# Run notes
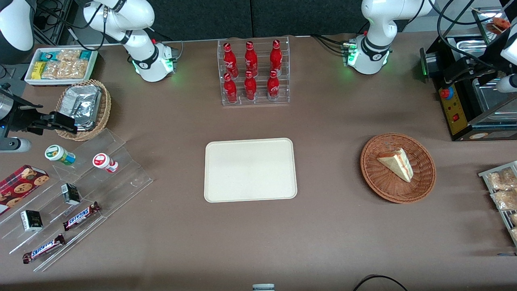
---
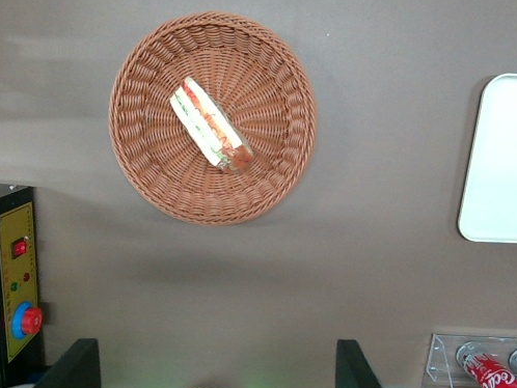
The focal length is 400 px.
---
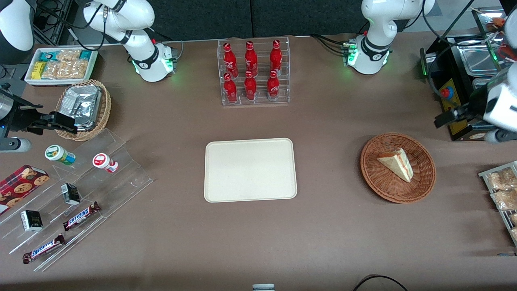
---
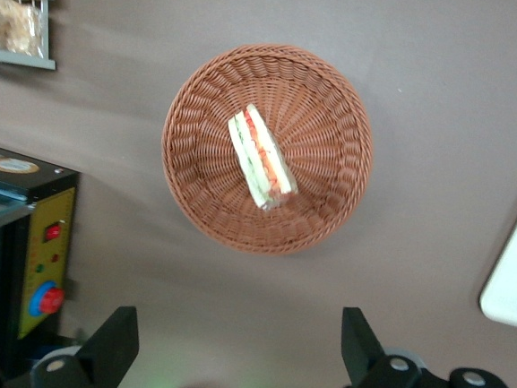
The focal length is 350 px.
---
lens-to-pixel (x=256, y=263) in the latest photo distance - 589 mm
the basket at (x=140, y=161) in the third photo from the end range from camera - 607 mm
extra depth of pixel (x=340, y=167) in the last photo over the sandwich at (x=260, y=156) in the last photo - 71 mm
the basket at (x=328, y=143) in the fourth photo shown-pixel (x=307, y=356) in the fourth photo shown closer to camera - The basket at (x=328, y=143) in the fourth photo shown
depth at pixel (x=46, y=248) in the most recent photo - 533 mm
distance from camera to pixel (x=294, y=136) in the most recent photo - 506 mm
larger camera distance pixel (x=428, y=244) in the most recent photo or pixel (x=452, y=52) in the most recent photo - Pixel (x=428, y=244) in the most recent photo
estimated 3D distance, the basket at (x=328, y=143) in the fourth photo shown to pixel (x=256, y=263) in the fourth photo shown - 233 mm
